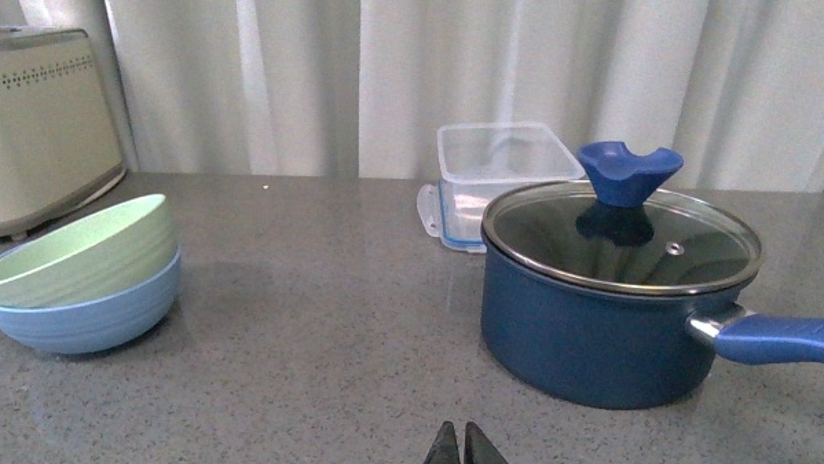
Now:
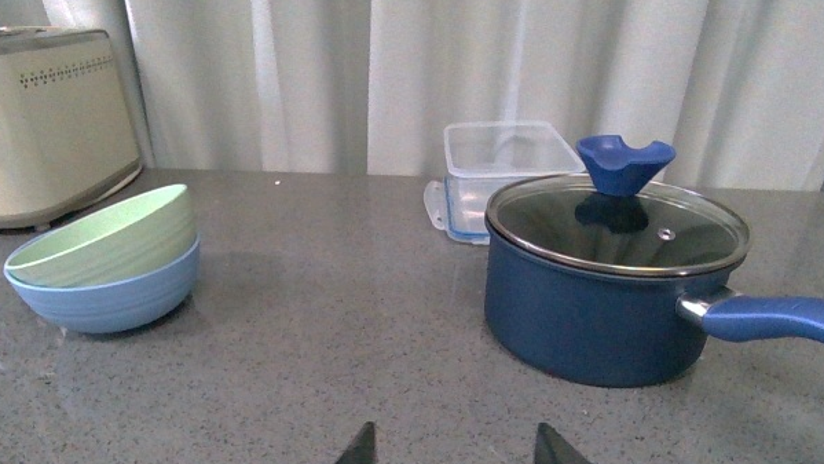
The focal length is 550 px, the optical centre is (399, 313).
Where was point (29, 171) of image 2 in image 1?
[3, 178]
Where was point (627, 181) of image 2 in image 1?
[632, 191]
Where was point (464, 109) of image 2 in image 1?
[458, 109]
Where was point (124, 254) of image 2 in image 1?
[97, 271]
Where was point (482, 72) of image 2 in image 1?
[476, 71]
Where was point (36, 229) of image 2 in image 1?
[12, 238]
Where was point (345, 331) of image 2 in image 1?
[335, 348]
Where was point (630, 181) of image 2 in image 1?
[635, 191]
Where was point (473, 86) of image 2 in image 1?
[467, 86]
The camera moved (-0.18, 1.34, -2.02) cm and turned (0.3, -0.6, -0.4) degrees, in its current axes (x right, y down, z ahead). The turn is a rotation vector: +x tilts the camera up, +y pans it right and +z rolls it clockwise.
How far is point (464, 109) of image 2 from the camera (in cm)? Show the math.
Match in image 1: (458, 109)
Lens distortion: small
With the camera's turn undone = (458, 109) rotated by (-0.3, 0.6, 0.4) degrees = (465, 112)
Shift in y = 112 − 109 = 3 px, too small to triangulate
Estimated depth ≈ 69.1 cm
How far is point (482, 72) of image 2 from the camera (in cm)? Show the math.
Match in image 1: (476, 71)
Lens distortion: small
With the camera's turn undone = (476, 71) rotated by (-0.3, 0.6, 0.4) degrees = (483, 75)
Shift in y = 75 − 72 = 3 px, too small to triangulate
Estimated depth ≈ 66.2 cm
